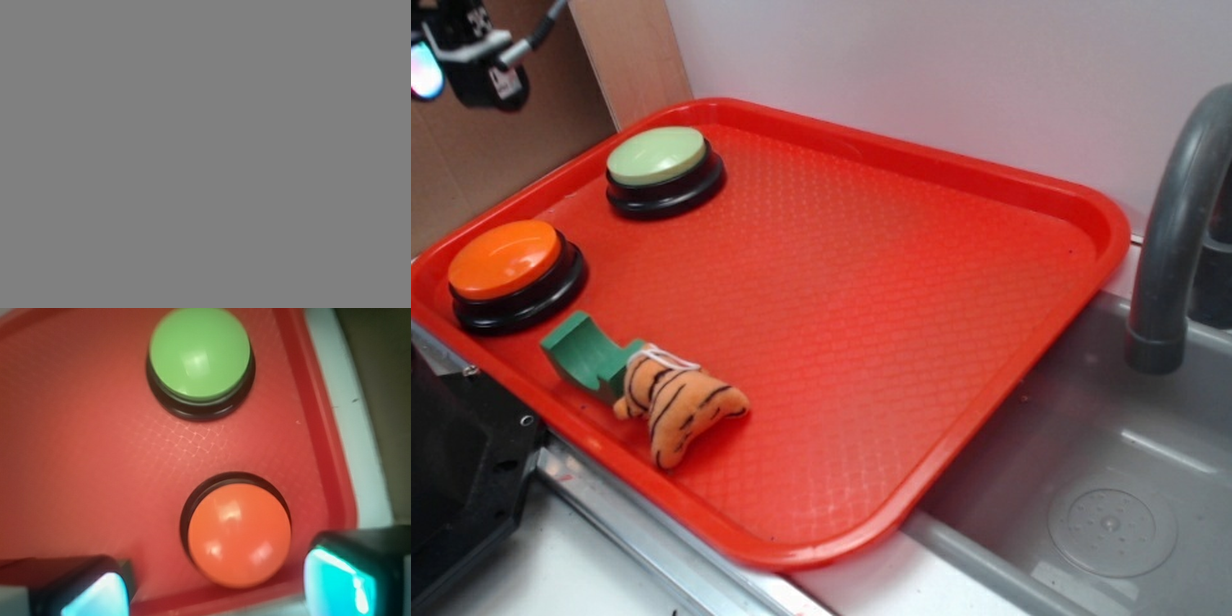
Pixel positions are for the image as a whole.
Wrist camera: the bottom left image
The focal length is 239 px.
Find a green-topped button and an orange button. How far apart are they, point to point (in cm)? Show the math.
Green-topped button: pixel (200, 355), depth ~ 16.1 cm
Orange button: pixel (237, 534), depth ~ 16.1 cm
Difference in the image plane ~ 12.5 cm
Depth difference = 16.1 - 16.1 = 0.0 cm
Straight-line distance = sqrt(difference in the image plane**2 + depth difference**2) = sqrt(12.5**2 + 0.0**2) = 12.5 cm
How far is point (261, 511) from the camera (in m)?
0.163
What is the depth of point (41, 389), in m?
0.195
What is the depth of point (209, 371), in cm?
16.2
